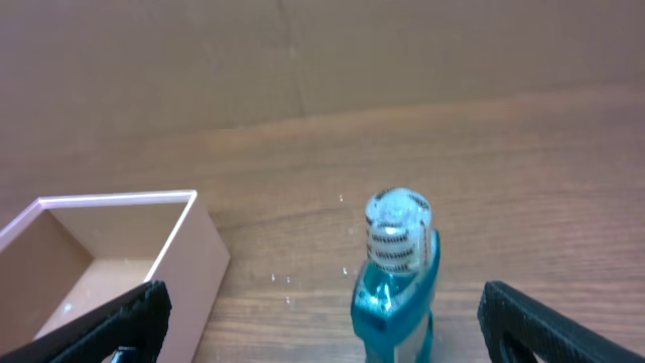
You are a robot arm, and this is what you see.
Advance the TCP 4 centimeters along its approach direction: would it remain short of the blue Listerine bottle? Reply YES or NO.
YES
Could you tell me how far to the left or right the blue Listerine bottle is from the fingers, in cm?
right: 3.6
